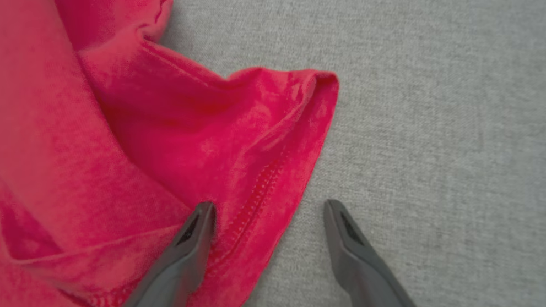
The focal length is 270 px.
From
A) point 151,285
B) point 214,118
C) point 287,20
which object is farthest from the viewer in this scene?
point 287,20

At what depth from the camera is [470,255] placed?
0.083 metres

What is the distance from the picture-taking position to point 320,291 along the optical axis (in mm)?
87

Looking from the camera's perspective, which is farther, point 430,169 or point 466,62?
point 466,62

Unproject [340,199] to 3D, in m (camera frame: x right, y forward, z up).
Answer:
(0.024, 0.096, -0.016)

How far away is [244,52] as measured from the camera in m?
0.124

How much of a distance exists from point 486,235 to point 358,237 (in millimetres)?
42

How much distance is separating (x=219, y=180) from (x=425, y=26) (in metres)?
0.116

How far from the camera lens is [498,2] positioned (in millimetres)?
135

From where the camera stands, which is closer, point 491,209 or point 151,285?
point 151,285

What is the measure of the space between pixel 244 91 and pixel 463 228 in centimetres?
9.0

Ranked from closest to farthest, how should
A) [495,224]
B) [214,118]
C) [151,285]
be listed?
[151,285] < [495,224] < [214,118]

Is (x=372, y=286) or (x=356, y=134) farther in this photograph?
(x=356, y=134)

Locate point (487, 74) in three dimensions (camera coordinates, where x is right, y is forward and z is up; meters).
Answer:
(0.088, 0.113, 0.032)

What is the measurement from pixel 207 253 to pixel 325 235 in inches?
1.56

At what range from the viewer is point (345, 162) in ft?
0.333

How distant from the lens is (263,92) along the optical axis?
0.111 m

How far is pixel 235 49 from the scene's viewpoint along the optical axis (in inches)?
4.95

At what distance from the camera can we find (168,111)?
4.30 inches

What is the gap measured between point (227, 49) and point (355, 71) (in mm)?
58

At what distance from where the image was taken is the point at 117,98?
4.02 inches

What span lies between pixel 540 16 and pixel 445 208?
117 mm

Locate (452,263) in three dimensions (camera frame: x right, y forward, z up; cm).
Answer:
(5.4, 8.3, -3.4)
